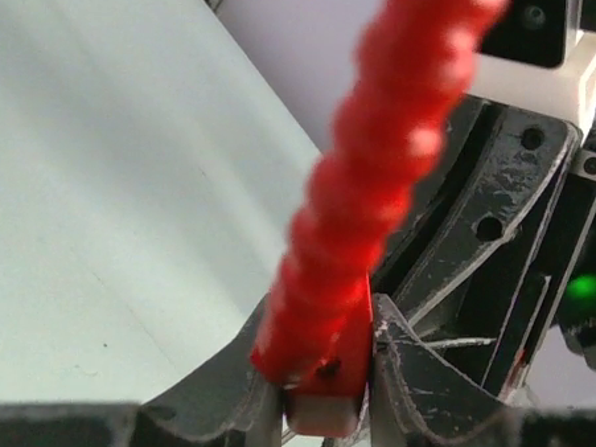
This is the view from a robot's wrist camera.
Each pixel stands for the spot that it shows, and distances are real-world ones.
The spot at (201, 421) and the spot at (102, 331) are 44.9cm apart.
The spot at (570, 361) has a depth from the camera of 80.2cm.
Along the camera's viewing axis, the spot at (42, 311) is 47.0cm out.
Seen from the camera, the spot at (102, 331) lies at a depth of 49.1cm.
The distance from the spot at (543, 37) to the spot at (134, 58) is 63.6cm.
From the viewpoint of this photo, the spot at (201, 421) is 7.3cm away.
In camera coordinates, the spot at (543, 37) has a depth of 18.7cm.
